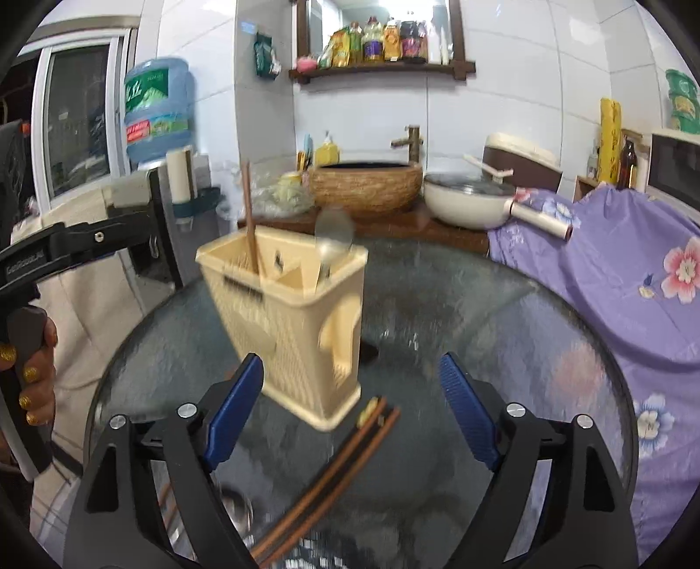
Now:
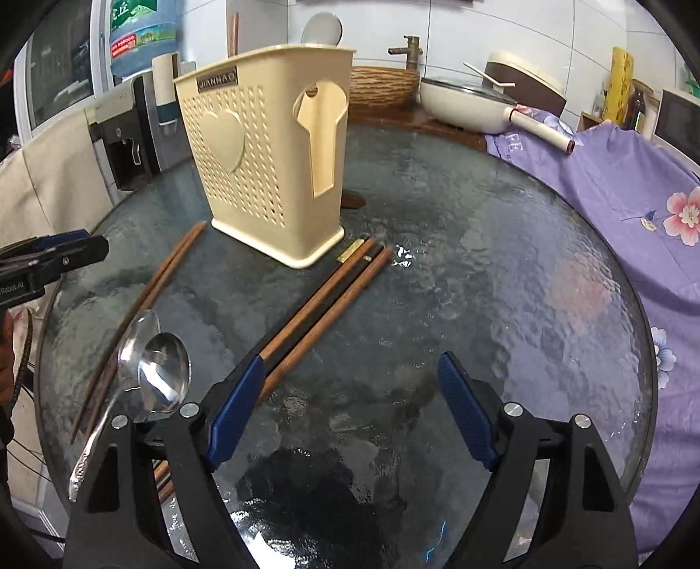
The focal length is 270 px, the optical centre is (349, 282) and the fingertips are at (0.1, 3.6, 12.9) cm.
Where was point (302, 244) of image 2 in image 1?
[327, 413]
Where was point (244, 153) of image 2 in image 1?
[275, 351]
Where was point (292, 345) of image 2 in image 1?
[321, 499]
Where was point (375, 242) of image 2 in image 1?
[387, 402]
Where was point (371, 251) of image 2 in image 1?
[383, 412]
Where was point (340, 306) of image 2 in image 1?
[359, 465]
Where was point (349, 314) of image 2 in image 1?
[366, 466]
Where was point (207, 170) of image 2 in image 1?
[238, 339]
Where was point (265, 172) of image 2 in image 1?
[294, 368]
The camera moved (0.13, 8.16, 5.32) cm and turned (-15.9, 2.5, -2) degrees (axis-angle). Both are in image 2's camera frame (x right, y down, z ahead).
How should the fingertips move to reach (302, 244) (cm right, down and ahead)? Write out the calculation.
Match in image 1: (327, 413)
Lens distortion: too large to triangulate
Estimated depth: about 19.7 cm
Right of the camera = (x - centre x) * depth / focal length = (302 - 349) * 19.7 / 270 = -3.4 cm
Down from the camera = (y - centre y) * depth / focal length = (244 - 282) * 19.7 / 270 = -2.8 cm
Offset = (right, down, depth) - fingertips = (-3.4, -2.8, 19.7) - (0.1, 3.6, 12.9) = (-3.5, -6.4, 6.8) cm
Between the fingers? no
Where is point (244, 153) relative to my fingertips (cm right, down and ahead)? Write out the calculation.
Match in image 1: (275, 351)
Lens distortion: too large to triangulate
Estimated depth: about 15.7 cm
Right of the camera: about -7.0 cm
Down from the camera: about -8.7 cm
Offset = (right, down, depth) - fingertips = (-7.0, -8.7, 15.7) - (0.1, 3.6, 12.9) = (-7.1, -12.3, 2.8) cm
Between the fingers? no
